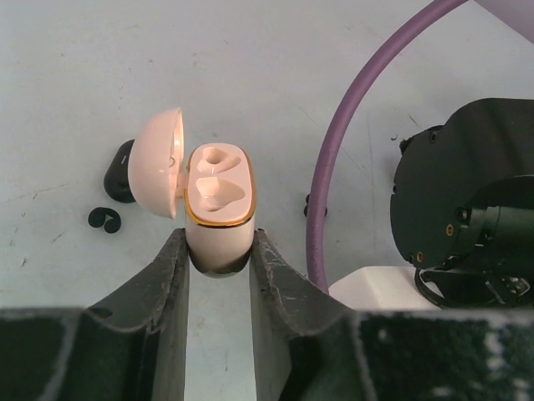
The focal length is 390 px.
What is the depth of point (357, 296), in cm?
21.4
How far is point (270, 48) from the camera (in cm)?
50.6
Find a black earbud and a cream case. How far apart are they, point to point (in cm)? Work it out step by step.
Black earbud: at (101, 214), depth ≈ 32.5 cm
Cream case: at (212, 183), depth ≈ 13.1 cm
Difference across the image ≈ 10.4 cm
Depth difference = 32.5 − 13.1 = 19.4 cm
Straight-line distance = √(difference across the image² + depth difference²) = √(10.4² + 19.4²) = 22.0 cm
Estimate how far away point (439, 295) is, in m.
0.227
